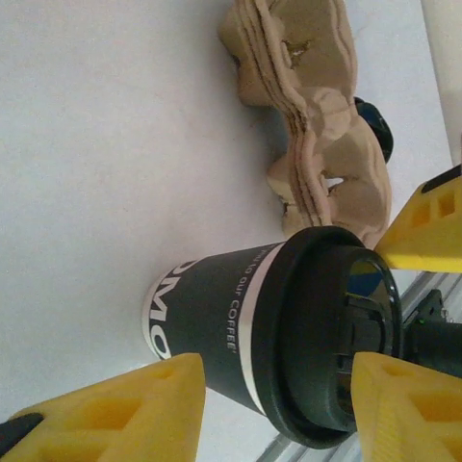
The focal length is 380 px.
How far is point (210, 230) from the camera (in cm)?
24.9
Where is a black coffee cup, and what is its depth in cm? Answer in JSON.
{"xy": [276, 317], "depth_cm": 13.1}
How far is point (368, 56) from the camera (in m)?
0.44
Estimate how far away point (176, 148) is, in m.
0.24
